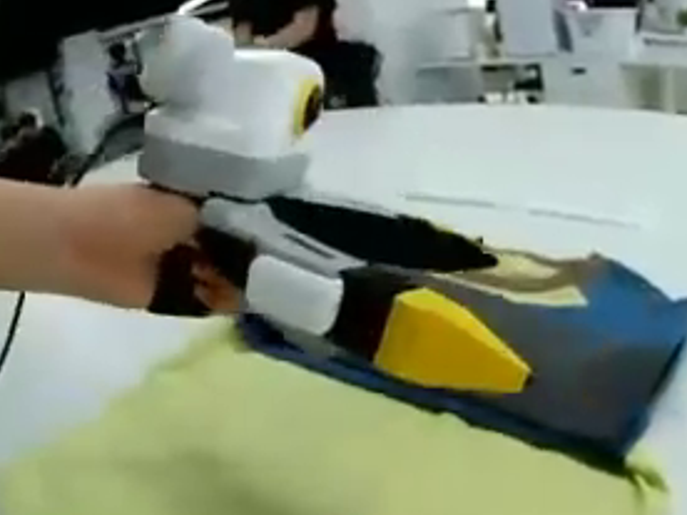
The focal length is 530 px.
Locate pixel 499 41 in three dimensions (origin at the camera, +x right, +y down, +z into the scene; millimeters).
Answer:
(783, -1139, 2491)

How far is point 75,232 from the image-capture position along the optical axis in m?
0.219

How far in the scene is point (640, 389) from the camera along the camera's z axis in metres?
0.241

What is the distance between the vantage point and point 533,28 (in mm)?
2285

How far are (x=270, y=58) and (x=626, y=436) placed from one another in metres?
0.237

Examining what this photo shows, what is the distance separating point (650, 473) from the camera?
7.84 inches

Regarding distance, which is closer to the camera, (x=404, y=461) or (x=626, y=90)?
(x=404, y=461)

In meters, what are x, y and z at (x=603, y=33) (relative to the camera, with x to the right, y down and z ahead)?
(1.190, -1.086, 2.105)

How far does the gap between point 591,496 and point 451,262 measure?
0.133 m

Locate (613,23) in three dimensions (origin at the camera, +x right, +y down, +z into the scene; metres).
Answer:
(1.235, -1.137, 2.074)

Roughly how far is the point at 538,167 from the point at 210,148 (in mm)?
565

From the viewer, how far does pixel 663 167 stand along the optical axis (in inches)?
23.28

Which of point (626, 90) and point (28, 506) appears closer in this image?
point (28, 506)

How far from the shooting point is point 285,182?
0.235 metres

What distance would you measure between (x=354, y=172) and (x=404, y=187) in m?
0.148

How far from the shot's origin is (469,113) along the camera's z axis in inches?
44.42

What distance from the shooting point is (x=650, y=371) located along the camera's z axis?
0.817ft

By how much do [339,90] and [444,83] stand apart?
63.04 inches

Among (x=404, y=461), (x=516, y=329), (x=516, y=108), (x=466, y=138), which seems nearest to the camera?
(x=404, y=461)

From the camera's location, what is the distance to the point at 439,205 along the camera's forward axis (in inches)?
23.79

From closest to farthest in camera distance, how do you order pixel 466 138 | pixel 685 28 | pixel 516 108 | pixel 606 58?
1. pixel 466 138
2. pixel 516 108
3. pixel 606 58
4. pixel 685 28

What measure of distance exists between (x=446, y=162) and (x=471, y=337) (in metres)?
0.650

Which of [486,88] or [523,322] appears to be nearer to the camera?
[523,322]
